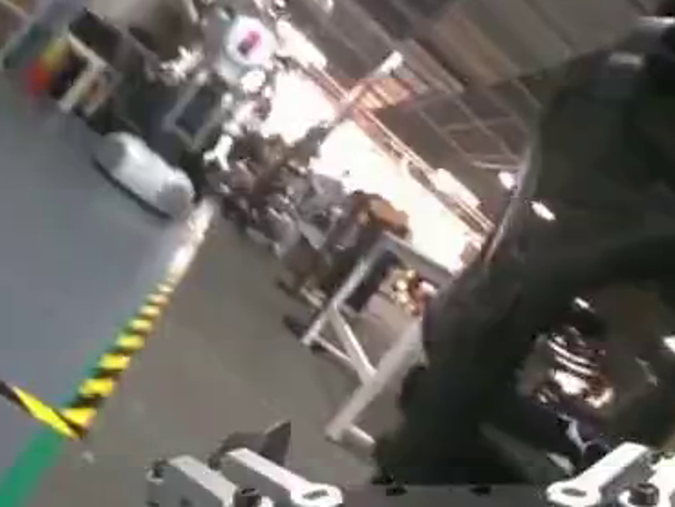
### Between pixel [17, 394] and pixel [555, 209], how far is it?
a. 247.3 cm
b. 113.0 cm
b

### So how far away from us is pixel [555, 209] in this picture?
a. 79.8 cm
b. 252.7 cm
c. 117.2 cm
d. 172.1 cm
a

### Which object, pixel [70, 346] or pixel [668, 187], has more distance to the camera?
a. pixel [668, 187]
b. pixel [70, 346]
b

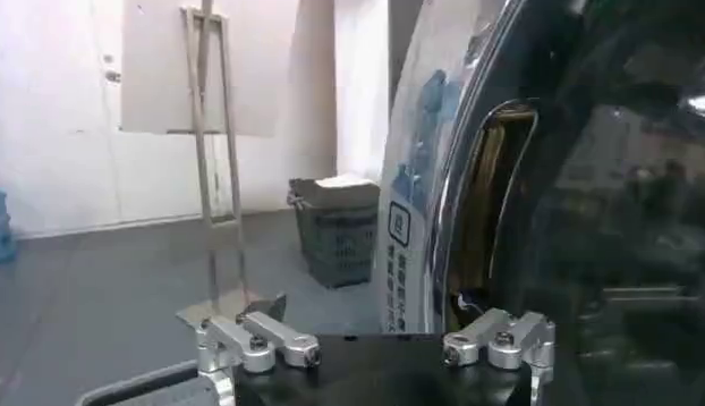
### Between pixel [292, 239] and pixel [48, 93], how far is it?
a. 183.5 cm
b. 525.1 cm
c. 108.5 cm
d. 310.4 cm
a

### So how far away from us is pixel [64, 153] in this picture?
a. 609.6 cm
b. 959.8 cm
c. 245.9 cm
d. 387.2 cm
c

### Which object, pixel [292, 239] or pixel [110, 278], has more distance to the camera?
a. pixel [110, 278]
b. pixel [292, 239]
b

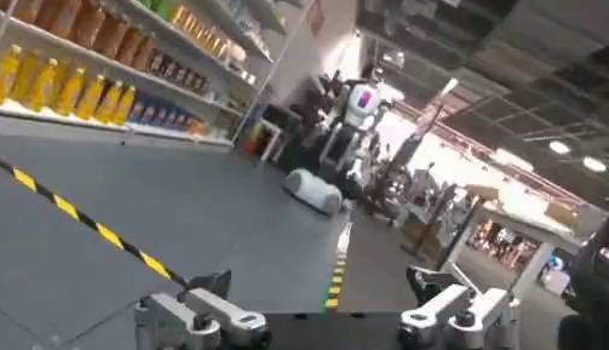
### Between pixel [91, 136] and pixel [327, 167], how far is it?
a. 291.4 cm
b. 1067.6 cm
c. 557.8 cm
a

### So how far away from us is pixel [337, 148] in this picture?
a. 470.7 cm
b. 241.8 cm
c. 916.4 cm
a

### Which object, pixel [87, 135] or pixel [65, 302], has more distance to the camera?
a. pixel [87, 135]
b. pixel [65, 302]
a

